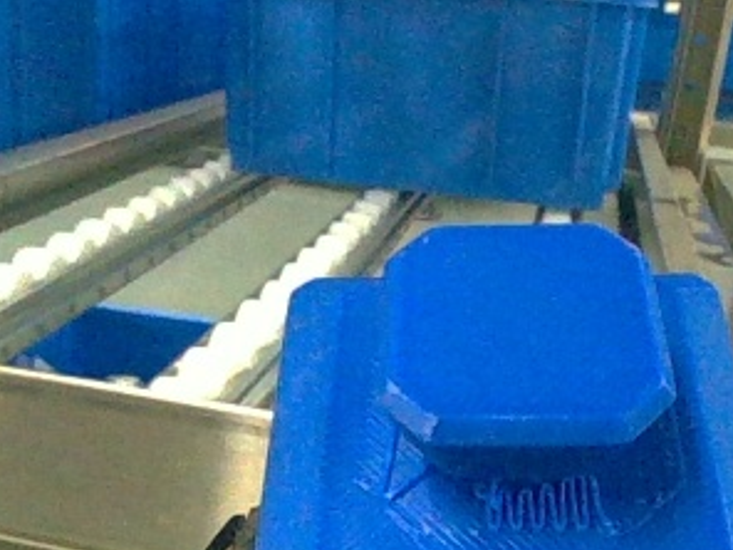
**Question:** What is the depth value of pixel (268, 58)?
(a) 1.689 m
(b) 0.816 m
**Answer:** b

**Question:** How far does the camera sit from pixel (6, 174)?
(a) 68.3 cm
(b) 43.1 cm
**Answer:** a

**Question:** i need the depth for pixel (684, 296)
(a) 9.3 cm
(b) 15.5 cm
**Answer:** a

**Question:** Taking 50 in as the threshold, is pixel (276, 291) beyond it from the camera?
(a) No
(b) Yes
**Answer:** a

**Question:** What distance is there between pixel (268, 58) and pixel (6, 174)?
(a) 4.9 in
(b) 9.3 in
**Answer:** b

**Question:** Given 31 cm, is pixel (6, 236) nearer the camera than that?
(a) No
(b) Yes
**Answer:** a

